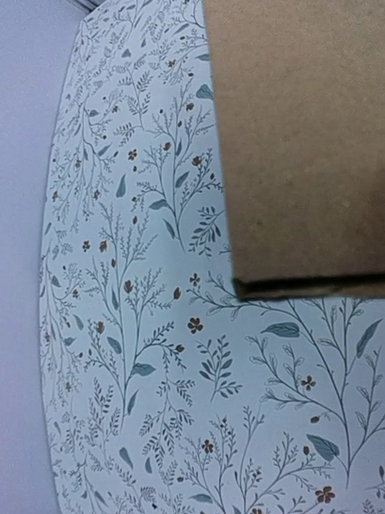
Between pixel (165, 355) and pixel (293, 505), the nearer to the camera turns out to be pixel (293, 505).
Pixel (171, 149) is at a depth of 36 cm.
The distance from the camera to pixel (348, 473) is 21 cm.
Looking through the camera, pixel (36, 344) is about 50 cm away.
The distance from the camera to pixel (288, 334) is 26 cm.
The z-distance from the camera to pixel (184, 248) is 33 cm.
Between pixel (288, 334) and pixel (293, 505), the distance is 17 cm.
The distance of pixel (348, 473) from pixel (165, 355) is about 22 cm.
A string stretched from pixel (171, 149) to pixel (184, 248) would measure 12 cm.
